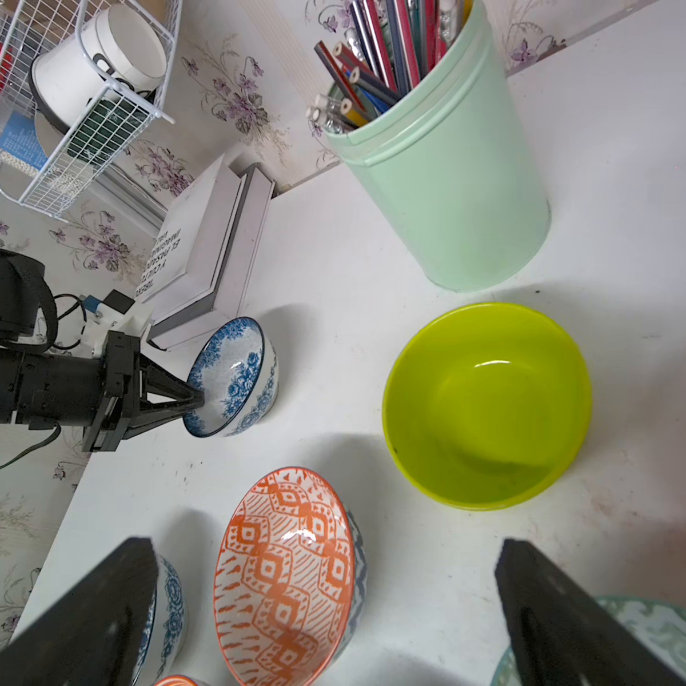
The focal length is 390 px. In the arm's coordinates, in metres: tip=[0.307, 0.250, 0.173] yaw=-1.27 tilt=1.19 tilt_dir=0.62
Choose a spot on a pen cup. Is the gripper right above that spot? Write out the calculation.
Pen cup: pixel (442, 165)
Spot straight below the gripper: (516, 602)
Gap right in the image ≈ 0.043 m (measured parallel to the ground, though from here the point appears left of the landing spot)
Gap up in the image ≈ 0.192 m
Image right, in the arm's axes = (cos(yaw), sin(yaw)) = (cos(-1.27), sin(-1.27)) = (0.296, -0.955)
Image up, in the arm's axes = (-sin(yaw), cos(yaw)) = (0.955, 0.296)
Move = gap right · image right + gap up · image up = 0.043 · (0.296, -0.955) + 0.192 · (0.955, 0.296) = (0.196, 0.016) m
Goal = tip + move = (0.307, 0.250) + (0.196, 0.016) = (0.503, 0.266) m
Length of the move = √(0.196² + 0.016²) = 0.197 m
Lined up (within 0.02 m)? 0.197 ≥ 0.02, so no
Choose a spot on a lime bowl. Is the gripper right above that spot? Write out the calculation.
Lime bowl: pixel (488, 398)
Spot straight below the gripper: (516, 602)
Gap right in the image ≈ 0.014 m (measured parallel to the ground, though from here the point appears left of the landing spot)
Gap up in the image ≈ 0.102 m
Image right, in the arm's axes = (cos(yaw), sin(yaw)) = (cos(-1.27), sin(-1.27)) = (0.296, -0.955)
Image up, in the arm's axes = (-sin(yaw), cos(yaw)) = (0.955, 0.296)
Move = gap right · image right + gap up · image up = 0.014 · (0.296, -0.955) + 0.102 · (0.955, 0.296) = (0.102, 0.017) m
Goal = tip + move = (0.307, 0.250) + (0.102, 0.017) = (0.409, 0.267) m
Length of the move = √(0.102² + 0.017²) = 0.103 m
Lined up (within 0.02 m)? 0.103 ≥ 0.02, so no
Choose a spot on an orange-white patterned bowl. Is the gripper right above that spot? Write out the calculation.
Orange-white patterned bowl: pixel (290, 565)
Spot straight below the gripper: (516, 602)
Gap right in the image ≈ -0.147 m
Gap up in the image ≈ 0.023 m
Image right, in the arm's axes = (cos(yaw), sin(yaw)) = (cos(-1.27), sin(-1.27)) = (0.296, -0.955)
Image up, in the arm's axes = (-sin(yaw), cos(yaw)) = (0.955, 0.296)
Move = gap right · image right + gap up · image up = -0.147 · (0.296, -0.955) + 0.023 · (0.955, 0.296) = (-0.022, 0.147) m
Goal = tip + move = (0.307, 0.250) + (-0.022, 0.147) = (0.285, 0.397) m
Length of the move = √((-0.022)² + 0.147²) = 0.149 m
Lined up (within 0.02 m)? 0.149 ≥ 0.02, so no
